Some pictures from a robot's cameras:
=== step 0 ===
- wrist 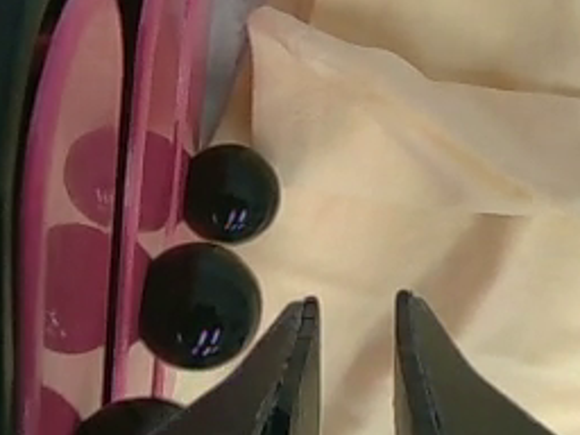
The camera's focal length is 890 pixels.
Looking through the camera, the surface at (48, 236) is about 12.1 centimetres away.
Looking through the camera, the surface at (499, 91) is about 27.4 centimetres away.
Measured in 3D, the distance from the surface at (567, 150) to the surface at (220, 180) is 10.5 centimetres.
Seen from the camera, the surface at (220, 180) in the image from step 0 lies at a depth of 26.1 centimetres.
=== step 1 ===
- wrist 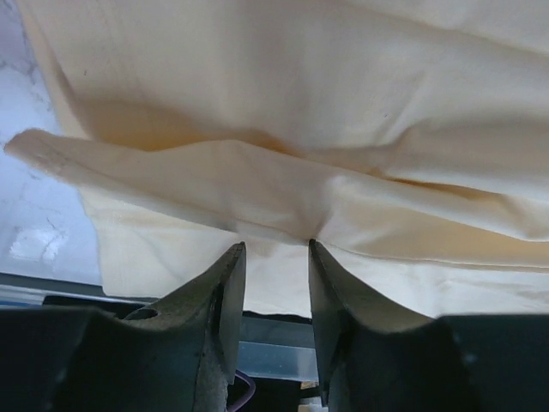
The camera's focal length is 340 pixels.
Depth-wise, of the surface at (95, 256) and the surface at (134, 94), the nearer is the surface at (134, 94).
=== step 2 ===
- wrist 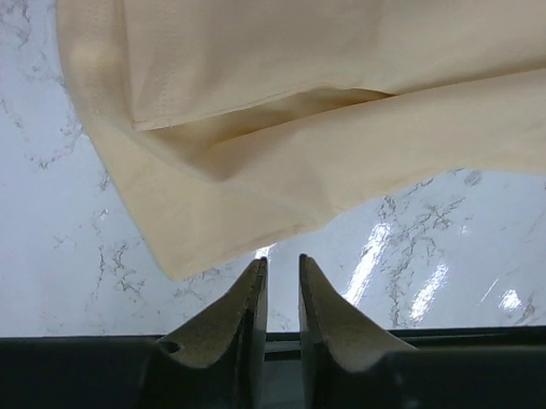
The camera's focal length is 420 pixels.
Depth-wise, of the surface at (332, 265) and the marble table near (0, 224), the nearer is the marble table near (0, 224).
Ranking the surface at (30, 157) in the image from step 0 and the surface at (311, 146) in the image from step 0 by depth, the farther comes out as the surface at (311, 146) in the image from step 0.
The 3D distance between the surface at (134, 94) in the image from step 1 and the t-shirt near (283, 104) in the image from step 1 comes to 5.0 centimetres.
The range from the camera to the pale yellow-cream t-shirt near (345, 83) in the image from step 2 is 22.1 centimetres.
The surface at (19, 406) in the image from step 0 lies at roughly 12.3 centimetres from the camera.
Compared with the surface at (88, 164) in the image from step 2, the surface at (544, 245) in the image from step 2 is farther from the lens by 11.2 centimetres.
